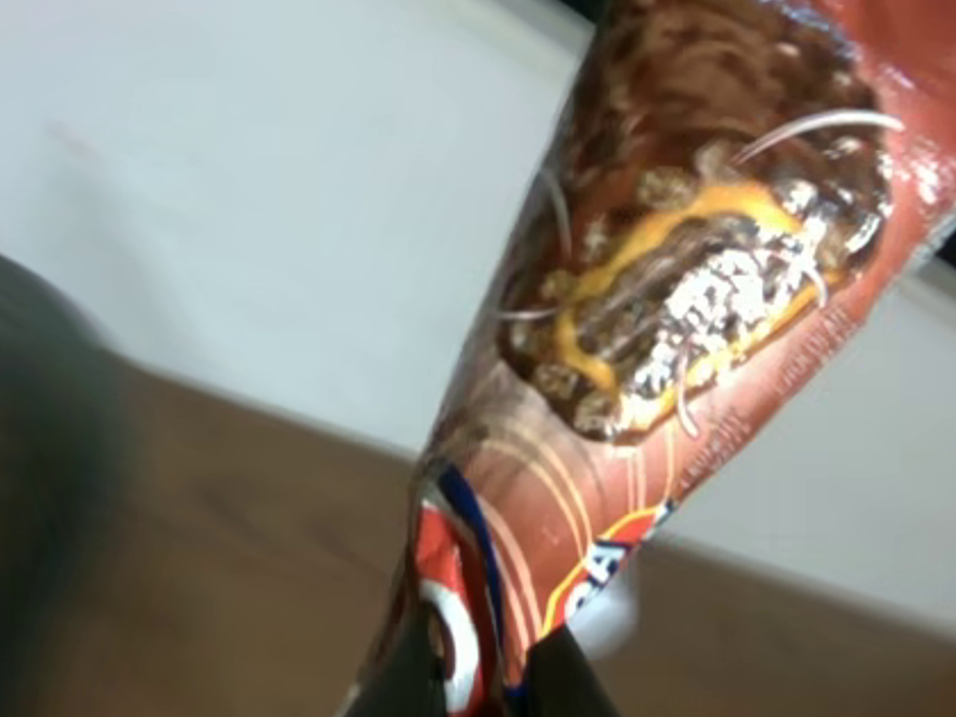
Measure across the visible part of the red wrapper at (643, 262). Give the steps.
Physical size ≈ 3.8 cm
Edges: (541, 163), (785, 400)
Apparent size = sqrt((785 - 541)^2 + (400 - 163)^2) = 340 px
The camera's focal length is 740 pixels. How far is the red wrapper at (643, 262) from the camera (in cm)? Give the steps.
Depth = focal length * physical size / apparent size = 740 * 3.8 / 340 = 8.3 cm
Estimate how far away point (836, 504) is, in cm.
77.5
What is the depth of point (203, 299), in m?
0.543
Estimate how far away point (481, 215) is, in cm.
51.1
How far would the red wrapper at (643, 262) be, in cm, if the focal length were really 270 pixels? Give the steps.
Depth = focal length * physical size / apparent size = 270 * 3.8 / 340 = 3.0 cm
